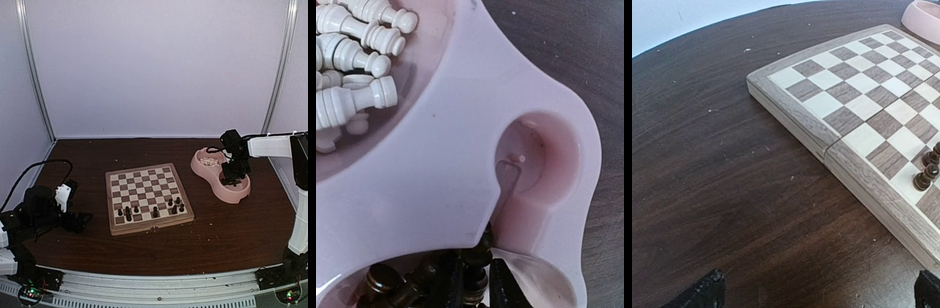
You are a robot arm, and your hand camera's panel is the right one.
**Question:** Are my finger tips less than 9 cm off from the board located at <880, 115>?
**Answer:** No

